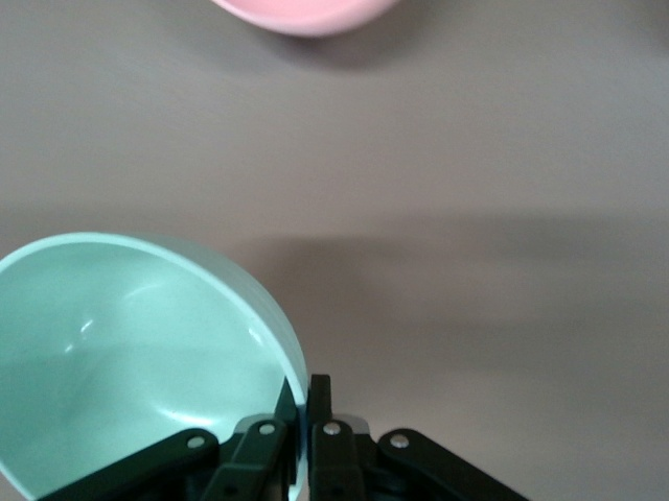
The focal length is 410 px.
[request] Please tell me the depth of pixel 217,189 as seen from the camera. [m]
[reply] I'd estimate 0.27 meters.
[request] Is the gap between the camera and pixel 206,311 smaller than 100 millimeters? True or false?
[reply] False
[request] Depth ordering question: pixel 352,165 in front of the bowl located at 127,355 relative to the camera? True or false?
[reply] False
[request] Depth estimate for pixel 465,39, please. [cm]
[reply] That's 23 centimeters.
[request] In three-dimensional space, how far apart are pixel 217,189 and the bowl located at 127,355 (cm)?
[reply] My estimate is 13 centimeters.
